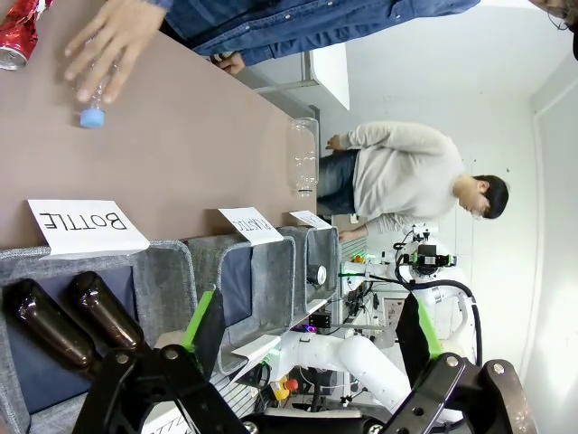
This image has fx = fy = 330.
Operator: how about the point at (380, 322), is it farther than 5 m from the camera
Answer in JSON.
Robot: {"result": false}
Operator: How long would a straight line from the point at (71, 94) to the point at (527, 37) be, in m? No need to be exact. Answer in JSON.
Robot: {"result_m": 2.51}
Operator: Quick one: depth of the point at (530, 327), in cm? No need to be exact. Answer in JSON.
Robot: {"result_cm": 243}
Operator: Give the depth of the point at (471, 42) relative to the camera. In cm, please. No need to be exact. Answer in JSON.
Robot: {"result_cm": 182}
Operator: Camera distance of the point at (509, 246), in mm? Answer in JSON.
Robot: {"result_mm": 2584}
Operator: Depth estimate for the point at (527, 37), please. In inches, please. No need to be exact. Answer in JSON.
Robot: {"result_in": 61}
